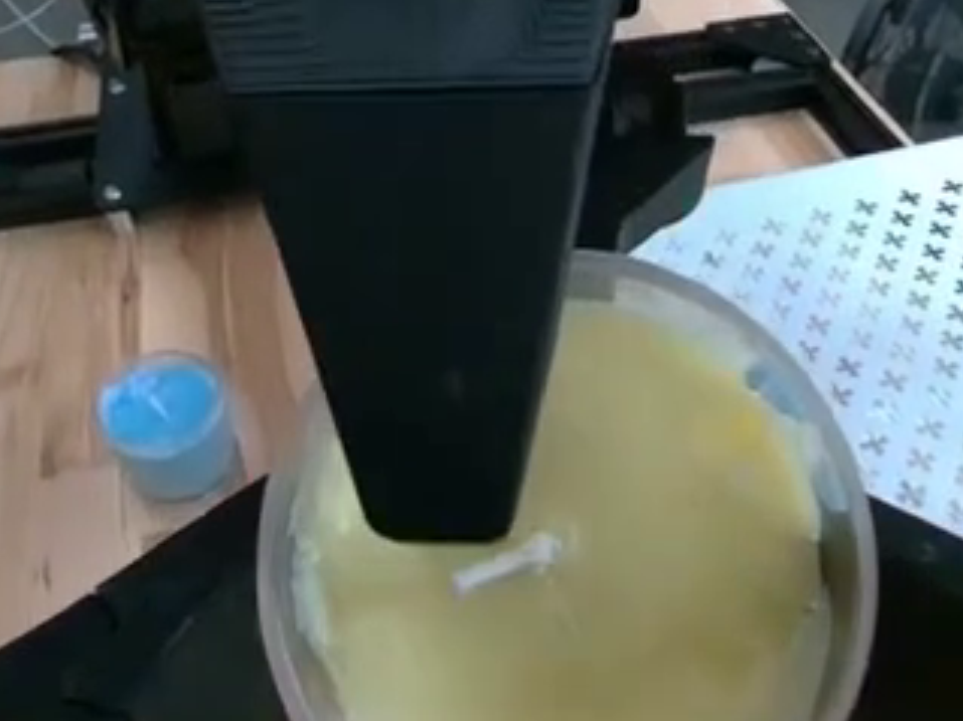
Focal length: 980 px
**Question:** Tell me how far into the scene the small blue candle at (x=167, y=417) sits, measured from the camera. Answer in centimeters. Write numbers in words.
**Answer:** forty centimetres

